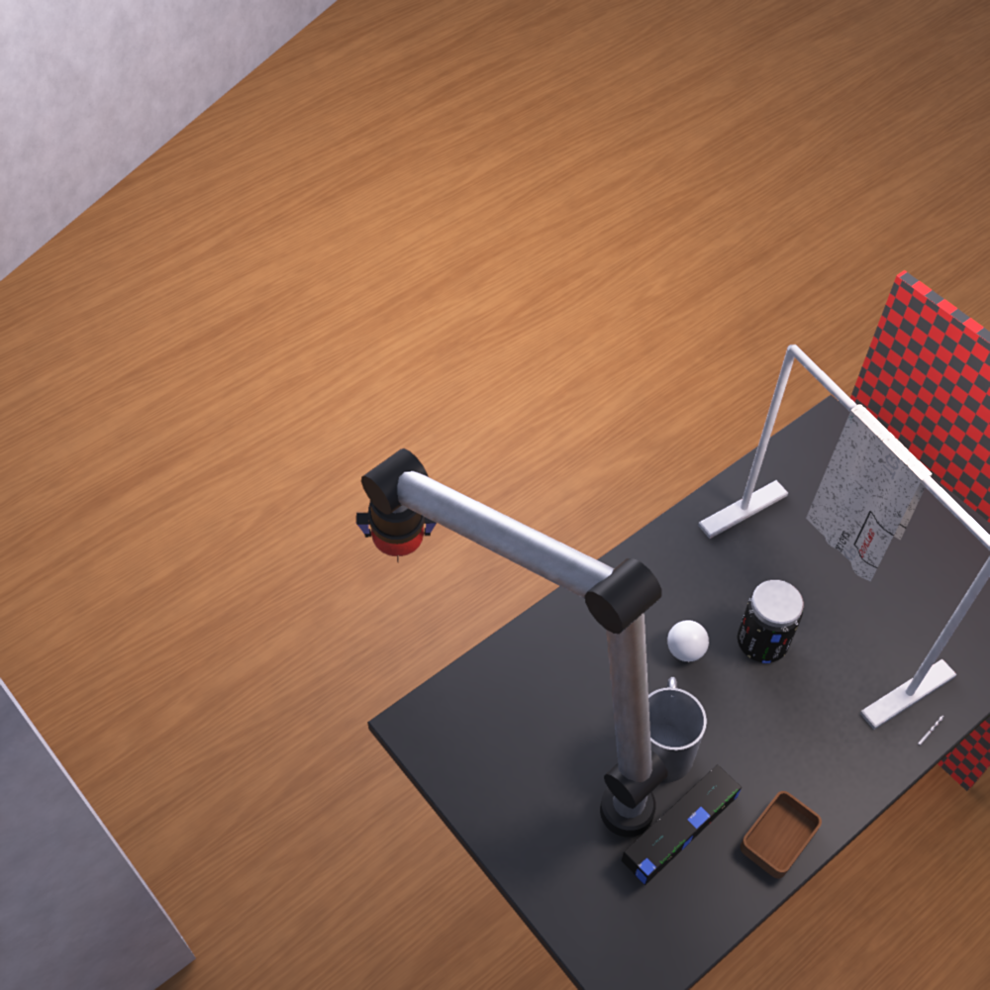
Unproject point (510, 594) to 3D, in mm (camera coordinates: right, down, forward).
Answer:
(36, 235, 2902)

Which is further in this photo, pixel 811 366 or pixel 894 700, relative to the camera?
pixel 894 700

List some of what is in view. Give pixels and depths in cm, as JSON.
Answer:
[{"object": "tray", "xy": [780, 834], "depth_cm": 168.8}, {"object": "jar", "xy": [770, 621], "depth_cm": 174.6}]

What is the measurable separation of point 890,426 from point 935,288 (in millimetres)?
1464

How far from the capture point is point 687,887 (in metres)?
1.648

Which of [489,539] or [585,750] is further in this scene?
[585,750]

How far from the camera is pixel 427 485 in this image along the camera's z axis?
145.8cm

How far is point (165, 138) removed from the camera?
12.529 ft

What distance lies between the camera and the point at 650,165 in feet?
12.415

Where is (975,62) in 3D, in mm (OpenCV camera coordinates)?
(1599, -1437, 4094)

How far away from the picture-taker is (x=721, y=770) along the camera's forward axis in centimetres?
170.3

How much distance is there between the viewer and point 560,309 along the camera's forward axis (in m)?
3.433

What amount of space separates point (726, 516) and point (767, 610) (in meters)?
0.262

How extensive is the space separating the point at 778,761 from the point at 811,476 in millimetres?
517

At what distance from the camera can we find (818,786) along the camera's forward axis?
1.731 meters

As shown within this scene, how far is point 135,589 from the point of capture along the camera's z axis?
114.27 inches

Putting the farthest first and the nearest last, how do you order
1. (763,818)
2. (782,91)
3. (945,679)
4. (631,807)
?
(782,91)
(945,679)
(763,818)
(631,807)

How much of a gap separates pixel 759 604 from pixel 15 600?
1878 millimetres
